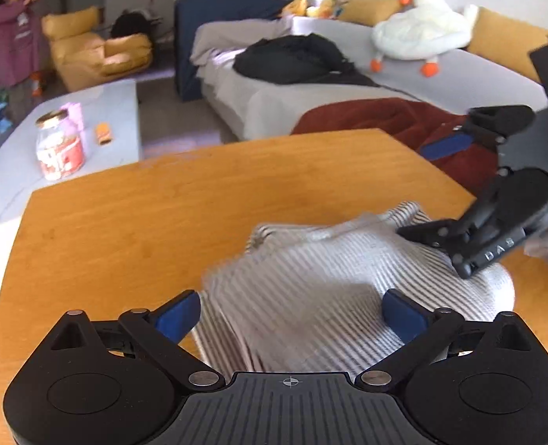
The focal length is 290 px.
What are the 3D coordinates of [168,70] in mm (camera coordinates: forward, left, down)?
(3163, 1345, -1900)

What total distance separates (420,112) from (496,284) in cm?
63.7

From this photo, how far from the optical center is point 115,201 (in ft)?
0.97

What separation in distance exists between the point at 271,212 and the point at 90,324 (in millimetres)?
231

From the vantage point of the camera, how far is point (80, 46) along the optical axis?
1.69m

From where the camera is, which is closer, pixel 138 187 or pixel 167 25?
pixel 138 187

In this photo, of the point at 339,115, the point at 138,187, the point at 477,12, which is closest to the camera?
the point at 138,187

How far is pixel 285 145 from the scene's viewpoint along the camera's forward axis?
415 millimetres

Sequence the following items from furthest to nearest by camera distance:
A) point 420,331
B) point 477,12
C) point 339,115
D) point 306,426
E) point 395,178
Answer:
point 477,12 → point 339,115 → point 395,178 → point 420,331 → point 306,426

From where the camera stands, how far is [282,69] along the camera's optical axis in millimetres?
1058

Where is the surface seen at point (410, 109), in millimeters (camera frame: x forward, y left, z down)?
(618, -330, -277)

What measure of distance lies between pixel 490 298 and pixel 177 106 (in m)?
2.36

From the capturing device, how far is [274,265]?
0.540 ft

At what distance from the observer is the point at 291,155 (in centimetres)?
39.1

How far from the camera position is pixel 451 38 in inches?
32.85

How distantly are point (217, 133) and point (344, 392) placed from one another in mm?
1764

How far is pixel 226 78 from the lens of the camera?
1333 millimetres

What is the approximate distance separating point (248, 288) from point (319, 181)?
0.22 meters

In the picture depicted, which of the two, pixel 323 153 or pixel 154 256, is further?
pixel 323 153

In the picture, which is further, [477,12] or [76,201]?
[477,12]

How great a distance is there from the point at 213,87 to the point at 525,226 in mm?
1901

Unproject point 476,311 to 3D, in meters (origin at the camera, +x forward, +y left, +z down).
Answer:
(0.132, -0.115, 0.051)

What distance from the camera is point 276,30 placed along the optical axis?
1843mm
